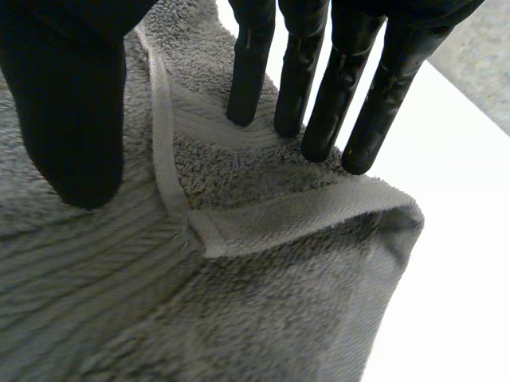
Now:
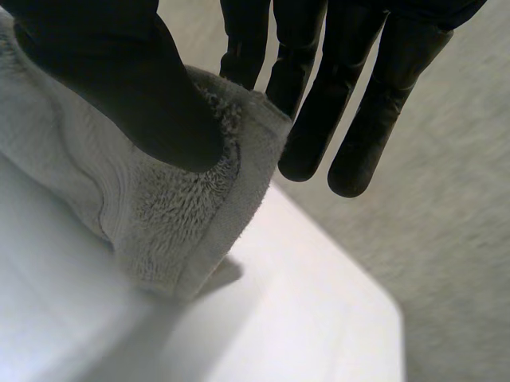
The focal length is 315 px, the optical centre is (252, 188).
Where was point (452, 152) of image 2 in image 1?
out of view
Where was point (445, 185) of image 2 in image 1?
out of view
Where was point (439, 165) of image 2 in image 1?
out of view
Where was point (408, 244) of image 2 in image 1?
out of view
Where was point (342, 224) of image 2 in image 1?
out of view
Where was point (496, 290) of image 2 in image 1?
out of view
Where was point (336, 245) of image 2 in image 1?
out of view
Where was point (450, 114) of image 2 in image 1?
out of view
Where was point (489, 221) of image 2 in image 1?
out of view
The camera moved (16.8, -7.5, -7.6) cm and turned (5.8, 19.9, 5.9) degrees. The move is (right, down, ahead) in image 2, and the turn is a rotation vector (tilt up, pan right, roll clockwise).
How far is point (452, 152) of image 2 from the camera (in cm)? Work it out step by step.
In image 1: out of view, so can't triangulate
Estimated depth ≈ 59.5 cm
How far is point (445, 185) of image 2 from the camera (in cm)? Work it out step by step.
In image 1: out of view, so can't triangulate
Estimated depth ≈ 61.2 cm
